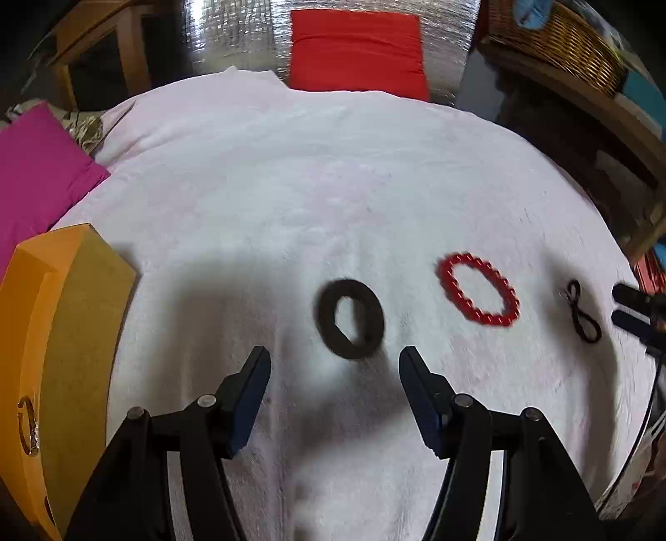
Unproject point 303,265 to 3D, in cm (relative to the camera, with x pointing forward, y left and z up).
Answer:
(17.4, 2.0, 1.4)

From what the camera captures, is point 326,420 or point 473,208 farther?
point 473,208

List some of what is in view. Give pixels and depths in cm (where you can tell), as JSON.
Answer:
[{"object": "white towel", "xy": [291, 200], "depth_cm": 21.1}, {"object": "wicker basket", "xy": [557, 42]}, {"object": "thick black ring-shaped hair tie", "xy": [350, 318]}, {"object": "red cloth", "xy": [358, 50]}, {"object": "orange box", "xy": [54, 358]}, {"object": "thin black elastic band", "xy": [582, 313]}]

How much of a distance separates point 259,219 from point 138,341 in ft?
0.440

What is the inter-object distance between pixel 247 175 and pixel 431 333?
0.223m

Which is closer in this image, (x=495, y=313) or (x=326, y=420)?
(x=326, y=420)

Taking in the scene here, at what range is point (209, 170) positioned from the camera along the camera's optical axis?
0.247 m

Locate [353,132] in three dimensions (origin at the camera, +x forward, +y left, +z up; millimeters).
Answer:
(298, -28, 204)

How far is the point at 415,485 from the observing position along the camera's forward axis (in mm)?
99

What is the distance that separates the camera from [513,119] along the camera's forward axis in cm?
67.5

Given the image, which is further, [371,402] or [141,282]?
[141,282]

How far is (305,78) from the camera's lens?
19.94 inches

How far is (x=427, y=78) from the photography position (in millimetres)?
645

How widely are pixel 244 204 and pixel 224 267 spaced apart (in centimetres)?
6.9

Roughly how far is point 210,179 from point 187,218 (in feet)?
0.202

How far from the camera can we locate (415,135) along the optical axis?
0.311m

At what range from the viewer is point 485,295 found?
16.1 centimetres

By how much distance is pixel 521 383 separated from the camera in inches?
4.98
